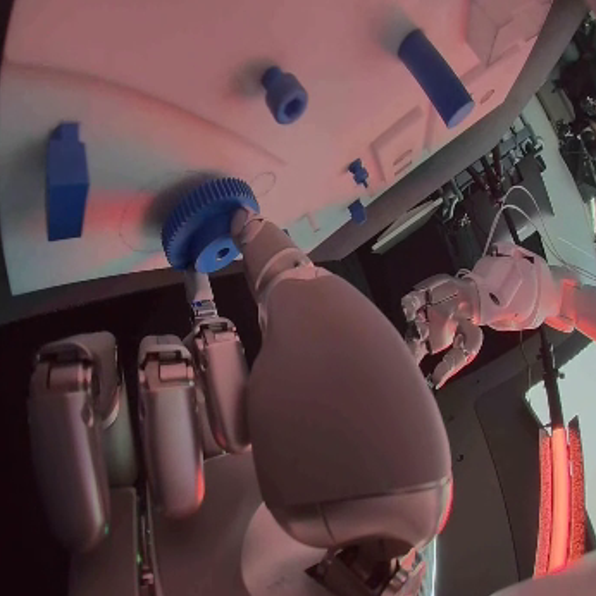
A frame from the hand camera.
foreground pick, point (252, 145) vs point (269, 212): point (252, 145)
viewer distance to point (188, 124) (inches): 3
estimated depth of point (104, 216) (inches): 3
point (111, 166) z-depth (inches): 3
point (433, 88) range from camera (inches): 3
depth to point (214, 136) (inches): 4
distance between point (269, 212) and point (188, 124) (inches): 4
point-to-point distance point (111, 166)–point (433, 88) (inches): 5
